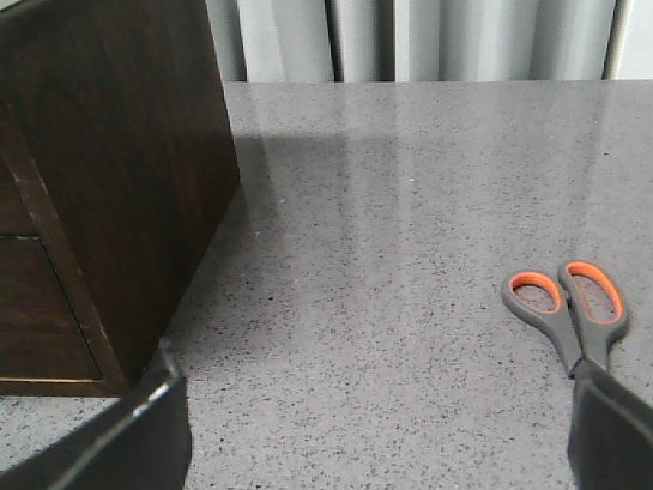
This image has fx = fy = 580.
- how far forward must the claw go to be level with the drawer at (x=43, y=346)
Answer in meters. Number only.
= 0.184
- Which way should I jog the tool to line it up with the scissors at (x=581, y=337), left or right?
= right
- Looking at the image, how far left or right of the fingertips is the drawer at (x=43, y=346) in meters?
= 0.183 to the left
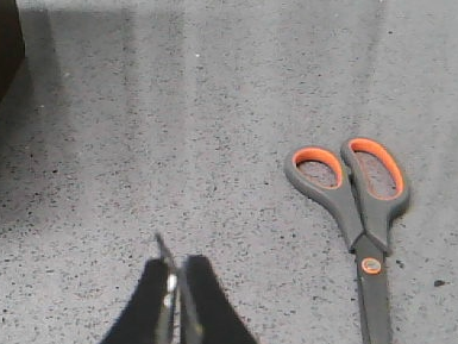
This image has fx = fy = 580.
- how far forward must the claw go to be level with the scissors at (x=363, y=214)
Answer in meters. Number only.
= 0.220
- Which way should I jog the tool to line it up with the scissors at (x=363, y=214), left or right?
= right
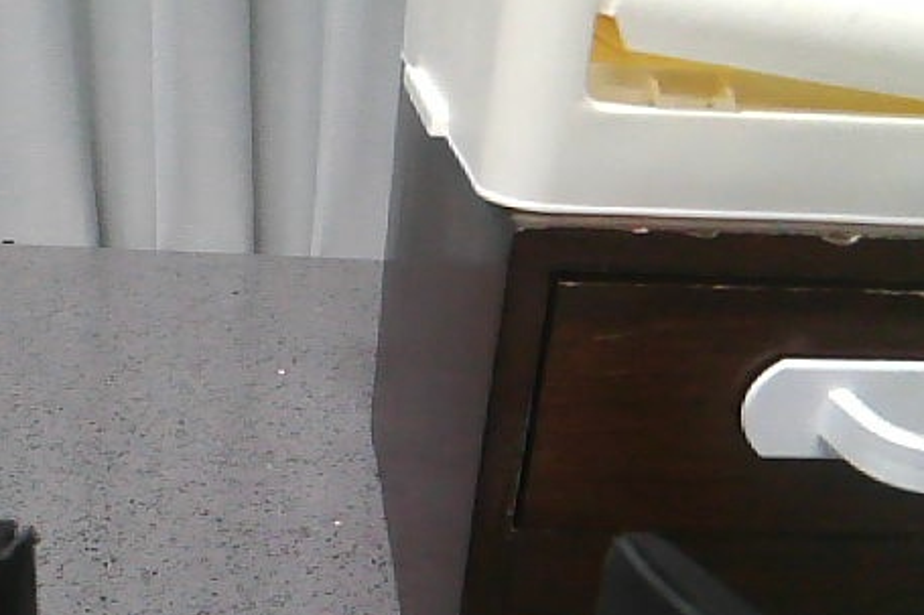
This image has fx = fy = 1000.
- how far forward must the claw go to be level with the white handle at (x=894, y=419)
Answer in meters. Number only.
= 0.145
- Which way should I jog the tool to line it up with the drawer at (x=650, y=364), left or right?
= right
